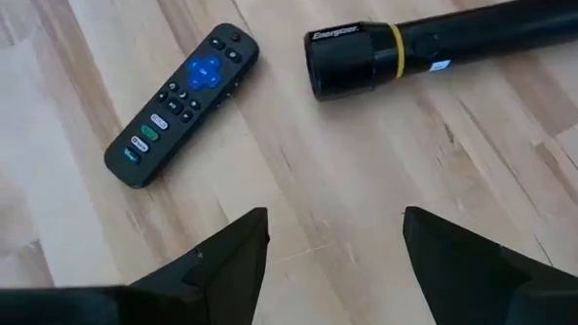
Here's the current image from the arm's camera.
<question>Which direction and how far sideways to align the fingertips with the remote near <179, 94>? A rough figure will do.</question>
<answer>Left 10 centimeters</answer>
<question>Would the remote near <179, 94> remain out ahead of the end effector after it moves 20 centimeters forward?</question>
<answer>No</answer>
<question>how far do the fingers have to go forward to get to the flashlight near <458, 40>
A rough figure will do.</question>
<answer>13 centimeters</answer>
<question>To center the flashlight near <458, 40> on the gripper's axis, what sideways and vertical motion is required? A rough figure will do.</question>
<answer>Right 9 centimeters, up 6 centimeters</answer>
